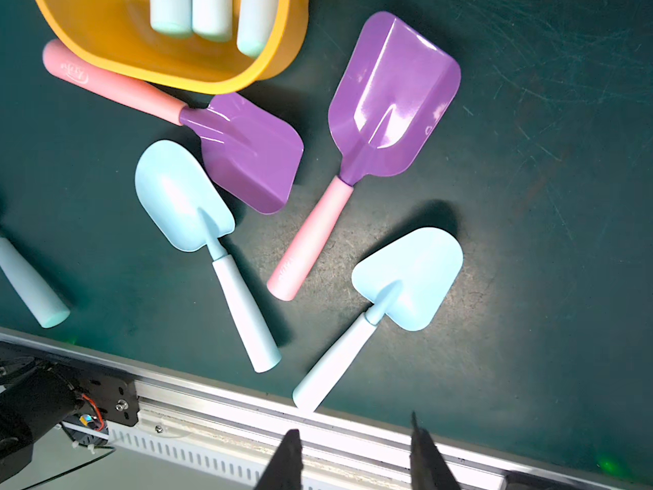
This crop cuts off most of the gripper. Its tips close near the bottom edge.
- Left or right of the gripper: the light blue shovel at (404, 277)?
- Right, as far as I can tell.
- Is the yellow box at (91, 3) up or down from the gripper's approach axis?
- In the gripper's frame, the vertical direction toward the yellow box at (91, 3) is up.
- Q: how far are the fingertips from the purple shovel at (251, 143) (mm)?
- It's 223 millimetres.
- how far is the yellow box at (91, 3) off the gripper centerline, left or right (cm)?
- About 16.7 centimetres to the left, I think.
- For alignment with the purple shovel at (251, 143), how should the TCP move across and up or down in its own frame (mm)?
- The sideways and vertical offset from the gripper's axis to the purple shovel at (251, 143) is 75 millimetres to the left and 46 millimetres up.
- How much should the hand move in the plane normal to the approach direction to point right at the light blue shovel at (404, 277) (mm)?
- It's 42 millimetres to the right and 42 millimetres down in the gripper's frame.
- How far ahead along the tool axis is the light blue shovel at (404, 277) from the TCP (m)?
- Roughly 0.172 metres ahead of the tips.
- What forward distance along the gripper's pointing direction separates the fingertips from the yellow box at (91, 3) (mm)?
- Still 201 millimetres.
